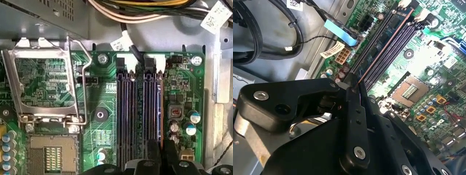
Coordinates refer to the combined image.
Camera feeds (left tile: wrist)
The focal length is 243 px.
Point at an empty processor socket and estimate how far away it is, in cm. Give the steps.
Location: (48, 161)
Edge pixels: (27, 160), (77, 160)
Size in the image = 77 − 27 = 50 px
True size ≈ 3.9 cm
Depth = focal length × true size / size in the image = 243 × 3.9 / 50 = 19.0 cm
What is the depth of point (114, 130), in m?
0.189
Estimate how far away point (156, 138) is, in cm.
18.0
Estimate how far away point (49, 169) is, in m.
0.191
